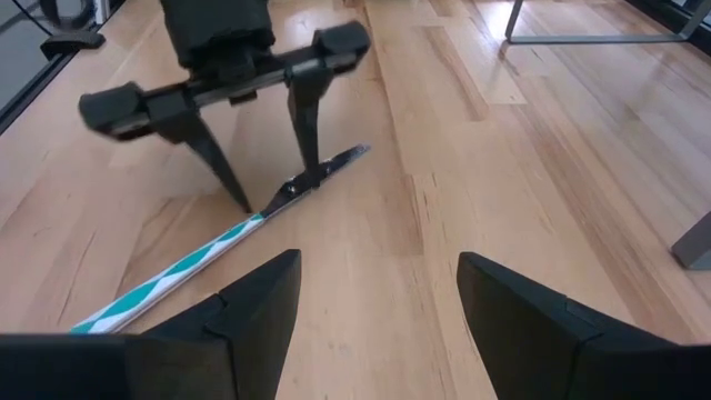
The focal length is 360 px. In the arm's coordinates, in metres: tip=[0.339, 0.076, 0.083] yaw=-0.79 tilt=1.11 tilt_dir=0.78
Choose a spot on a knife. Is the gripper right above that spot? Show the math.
Knife: pixel (212, 258)
Spot straight below the gripper: (373, 373)
Offset right in the picture ≈ -0.097 m
Offset up in the picture ≈ 0.067 m
Picture right, in the arm's axes = (cos(yaw), sin(yaw)) = (cos(-0.79), sin(-0.79)) = (0.704, -0.710)
Picture up, in the arm's axes = (-sin(yaw), cos(yaw)) = (0.710, 0.704)
Move = offset right × picture right + offset up × picture up = -0.097 × (0.704, -0.710) + 0.067 × (0.710, 0.704) = (-0.021, 0.116) m
Target = tip + move = (0.339, 0.076) + (-0.021, 0.116) = (0.318, 0.192) m
Length of the move = √((-0.021)² + 0.116²) = 0.118 m
Lined up (within 0.02 m)? 0.118 ≥ 0.02, so no
